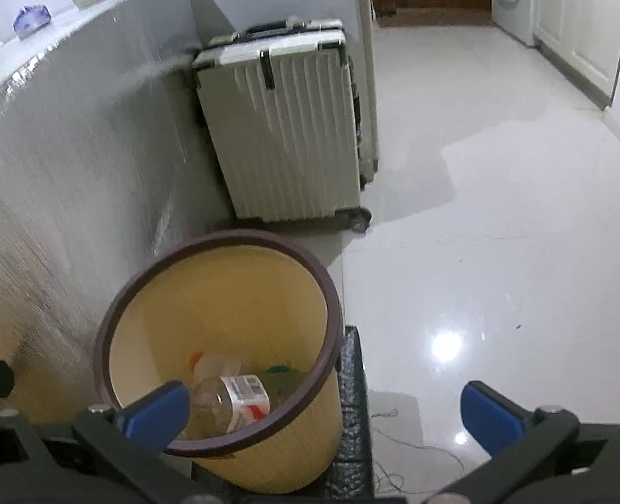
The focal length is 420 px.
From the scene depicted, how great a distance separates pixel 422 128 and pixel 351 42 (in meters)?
0.605

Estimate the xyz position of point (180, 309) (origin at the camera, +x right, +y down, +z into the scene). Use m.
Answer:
(-0.156, 0.067, 0.490)

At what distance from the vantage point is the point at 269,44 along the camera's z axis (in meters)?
0.839

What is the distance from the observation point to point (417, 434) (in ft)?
2.462

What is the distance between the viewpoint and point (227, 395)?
45.4 cm

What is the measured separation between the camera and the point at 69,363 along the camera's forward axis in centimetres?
41.3

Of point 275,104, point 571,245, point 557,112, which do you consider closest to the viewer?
point 275,104

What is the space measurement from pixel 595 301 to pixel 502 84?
1.254 m

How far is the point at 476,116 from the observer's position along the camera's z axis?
5.015 ft

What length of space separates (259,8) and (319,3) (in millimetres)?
151

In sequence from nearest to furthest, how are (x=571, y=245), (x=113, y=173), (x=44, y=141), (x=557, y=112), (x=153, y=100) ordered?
(x=44, y=141)
(x=113, y=173)
(x=153, y=100)
(x=571, y=245)
(x=557, y=112)

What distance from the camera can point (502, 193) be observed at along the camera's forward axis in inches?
46.89

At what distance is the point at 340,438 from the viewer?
524mm

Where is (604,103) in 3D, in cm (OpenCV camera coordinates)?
(127.2, -68.0, 143.6)

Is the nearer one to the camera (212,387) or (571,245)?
(212,387)

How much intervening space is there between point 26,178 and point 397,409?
75.2cm

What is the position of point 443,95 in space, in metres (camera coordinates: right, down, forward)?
(0.569, -0.687, 1.676)

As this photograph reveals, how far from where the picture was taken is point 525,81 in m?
1.727

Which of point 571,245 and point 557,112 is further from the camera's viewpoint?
point 557,112

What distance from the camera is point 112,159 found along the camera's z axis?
55.2cm

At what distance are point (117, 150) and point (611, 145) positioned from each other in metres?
1.659

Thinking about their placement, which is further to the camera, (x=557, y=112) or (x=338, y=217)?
(x=557, y=112)

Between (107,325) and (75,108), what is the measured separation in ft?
0.930
